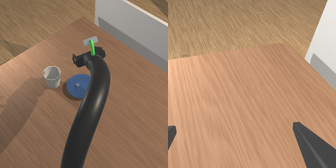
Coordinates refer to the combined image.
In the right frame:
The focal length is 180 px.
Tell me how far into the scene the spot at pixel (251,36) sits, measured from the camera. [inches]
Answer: 73.9 inches
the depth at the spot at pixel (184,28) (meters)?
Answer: 1.842 meters
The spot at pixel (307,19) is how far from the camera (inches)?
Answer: 91.5 inches
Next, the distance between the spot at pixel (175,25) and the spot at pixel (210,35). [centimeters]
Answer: 40.4 centimeters
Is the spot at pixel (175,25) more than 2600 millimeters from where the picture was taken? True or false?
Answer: false
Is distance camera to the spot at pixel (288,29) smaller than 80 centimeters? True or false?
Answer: false
